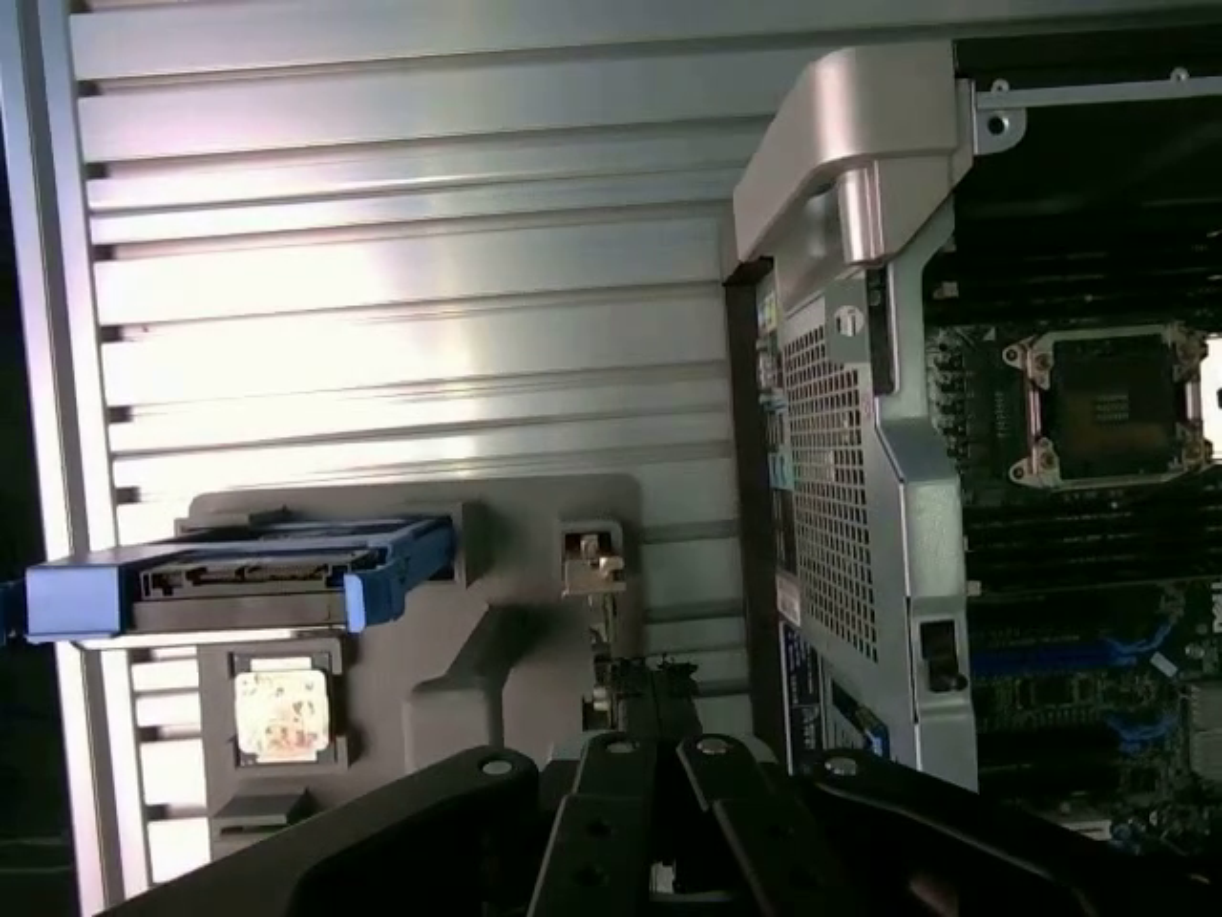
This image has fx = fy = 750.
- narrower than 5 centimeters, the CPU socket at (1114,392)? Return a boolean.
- False
